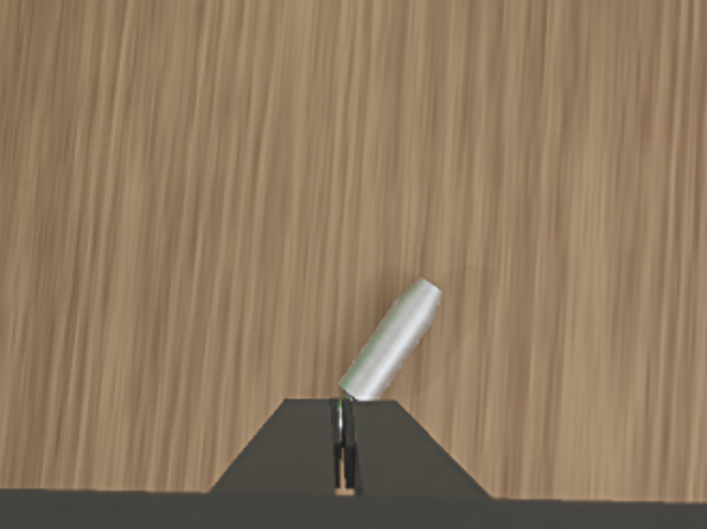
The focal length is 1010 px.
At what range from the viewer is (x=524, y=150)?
242mm

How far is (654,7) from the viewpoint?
0.795ft

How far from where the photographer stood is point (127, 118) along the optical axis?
0.25m

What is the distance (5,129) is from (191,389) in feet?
0.28

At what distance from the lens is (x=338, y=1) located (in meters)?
0.25

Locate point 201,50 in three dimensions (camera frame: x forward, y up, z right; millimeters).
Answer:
(252, 55, -38)

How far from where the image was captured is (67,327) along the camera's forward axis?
250 mm

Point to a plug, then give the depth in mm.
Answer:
(391, 342), 232 mm

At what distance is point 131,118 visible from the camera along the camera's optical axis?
0.25 meters

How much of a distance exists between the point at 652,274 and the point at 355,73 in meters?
0.09

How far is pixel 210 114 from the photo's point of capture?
0.25m

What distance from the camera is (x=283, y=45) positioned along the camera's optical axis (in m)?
0.25

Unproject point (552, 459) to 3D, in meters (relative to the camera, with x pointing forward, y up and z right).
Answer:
(0.236, -0.045, 0.045)

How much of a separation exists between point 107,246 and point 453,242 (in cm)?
8.6
